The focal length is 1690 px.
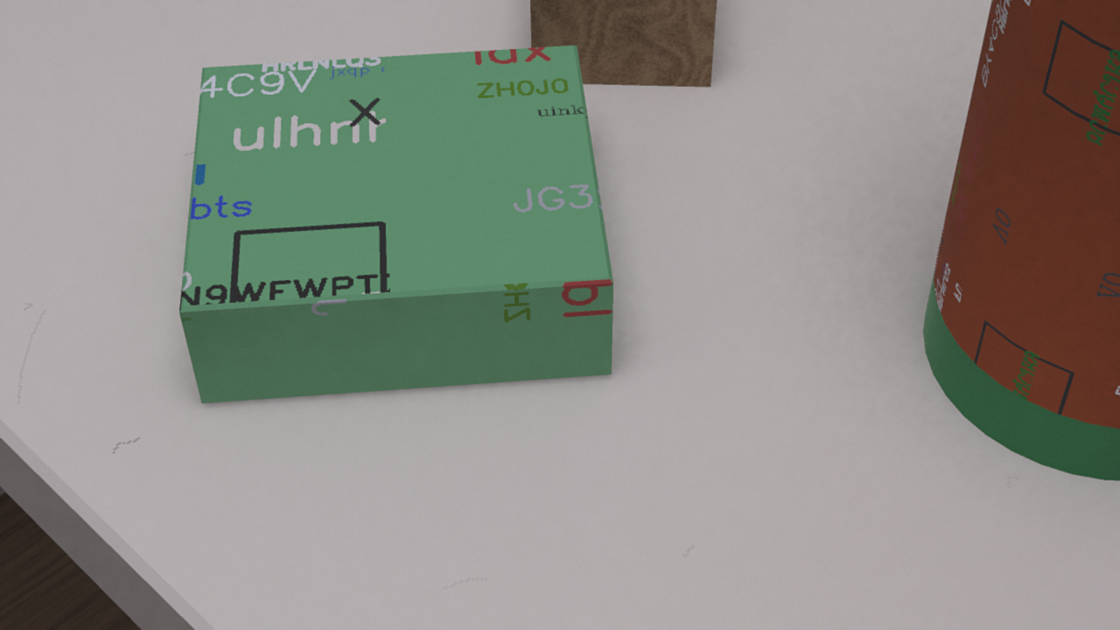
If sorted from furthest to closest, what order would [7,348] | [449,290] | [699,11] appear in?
[699,11] > [7,348] > [449,290]

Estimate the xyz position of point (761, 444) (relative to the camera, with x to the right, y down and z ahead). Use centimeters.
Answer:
(3.9, 2.5, 32.5)

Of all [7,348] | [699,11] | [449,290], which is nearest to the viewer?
[449,290]

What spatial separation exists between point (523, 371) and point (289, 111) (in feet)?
0.25

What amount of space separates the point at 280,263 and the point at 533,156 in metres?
0.06

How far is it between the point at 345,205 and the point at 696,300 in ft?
0.25

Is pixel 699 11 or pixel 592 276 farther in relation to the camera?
pixel 699 11

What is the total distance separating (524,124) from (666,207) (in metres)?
0.04

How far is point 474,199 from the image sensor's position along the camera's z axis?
33.3 centimetres

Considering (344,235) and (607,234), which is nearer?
(344,235)

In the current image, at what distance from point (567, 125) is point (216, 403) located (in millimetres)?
91

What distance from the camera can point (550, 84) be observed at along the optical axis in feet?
1.17

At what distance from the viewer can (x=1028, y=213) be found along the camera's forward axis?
0.944 feet

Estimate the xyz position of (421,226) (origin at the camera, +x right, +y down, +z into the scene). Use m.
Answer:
(-0.027, -0.017, 0.328)

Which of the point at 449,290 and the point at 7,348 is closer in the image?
the point at 449,290

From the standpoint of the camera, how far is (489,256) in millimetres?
322

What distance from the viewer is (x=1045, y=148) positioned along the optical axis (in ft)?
0.91

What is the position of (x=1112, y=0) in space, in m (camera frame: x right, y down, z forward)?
(0.082, -0.047, 0.252)

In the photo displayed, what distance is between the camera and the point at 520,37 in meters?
0.41

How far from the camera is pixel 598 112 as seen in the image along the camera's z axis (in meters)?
0.39

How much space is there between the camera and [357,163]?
13.42 inches

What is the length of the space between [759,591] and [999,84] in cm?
9.8

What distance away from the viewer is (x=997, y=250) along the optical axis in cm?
29.9
